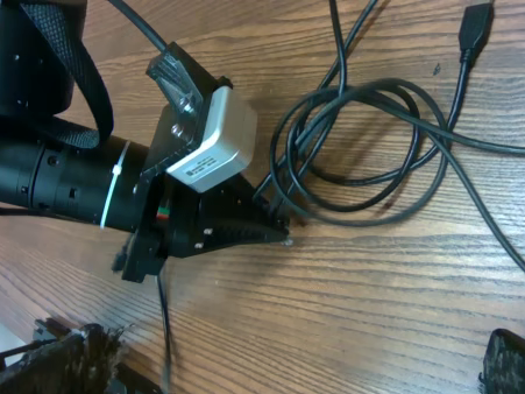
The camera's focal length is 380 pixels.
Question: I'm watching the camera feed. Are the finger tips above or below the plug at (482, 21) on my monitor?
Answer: In the image, the finger tips are below the plug at (482, 21).

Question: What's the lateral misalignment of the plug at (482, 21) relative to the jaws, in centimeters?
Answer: Close to 10.9 cm to the right.

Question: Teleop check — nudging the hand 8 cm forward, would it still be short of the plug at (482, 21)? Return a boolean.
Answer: True

